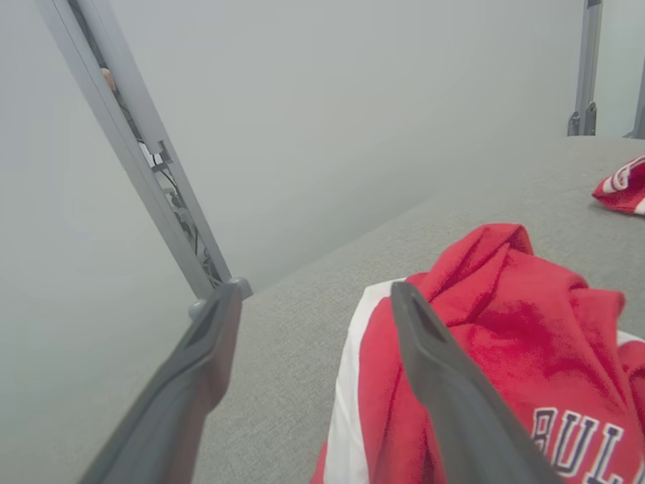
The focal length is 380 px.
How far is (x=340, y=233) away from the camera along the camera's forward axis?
2.501ft

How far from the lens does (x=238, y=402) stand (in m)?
0.272

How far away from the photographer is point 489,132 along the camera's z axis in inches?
34.37

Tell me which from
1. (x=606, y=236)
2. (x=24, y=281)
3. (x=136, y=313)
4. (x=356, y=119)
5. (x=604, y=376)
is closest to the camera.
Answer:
(x=604, y=376)

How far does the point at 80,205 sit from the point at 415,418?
53.0 cm

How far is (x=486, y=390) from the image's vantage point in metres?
0.068

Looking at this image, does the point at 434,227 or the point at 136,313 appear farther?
the point at 136,313

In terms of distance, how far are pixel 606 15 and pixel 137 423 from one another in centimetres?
113.2

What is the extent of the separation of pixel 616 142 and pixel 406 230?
13.25 inches

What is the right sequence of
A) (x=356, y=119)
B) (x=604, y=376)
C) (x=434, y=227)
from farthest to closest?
(x=356, y=119) → (x=434, y=227) → (x=604, y=376)

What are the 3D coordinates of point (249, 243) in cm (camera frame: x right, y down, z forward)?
(-12.8, 0.4, 67.2)

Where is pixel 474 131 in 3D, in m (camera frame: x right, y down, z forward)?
(0.342, -0.247, 0.848)

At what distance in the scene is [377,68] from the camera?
67.7 cm

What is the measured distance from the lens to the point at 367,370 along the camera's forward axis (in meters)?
0.177

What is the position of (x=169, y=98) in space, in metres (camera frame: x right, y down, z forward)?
(-0.215, -0.203, 0.533)

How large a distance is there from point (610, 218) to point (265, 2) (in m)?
0.523

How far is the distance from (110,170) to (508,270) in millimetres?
516

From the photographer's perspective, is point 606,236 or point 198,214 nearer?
point 606,236

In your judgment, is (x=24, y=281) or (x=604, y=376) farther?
(x=24, y=281)

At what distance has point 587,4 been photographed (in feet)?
2.739

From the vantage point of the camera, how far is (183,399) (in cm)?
6.8

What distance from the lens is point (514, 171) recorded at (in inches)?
19.77

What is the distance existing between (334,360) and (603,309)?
0.573 feet
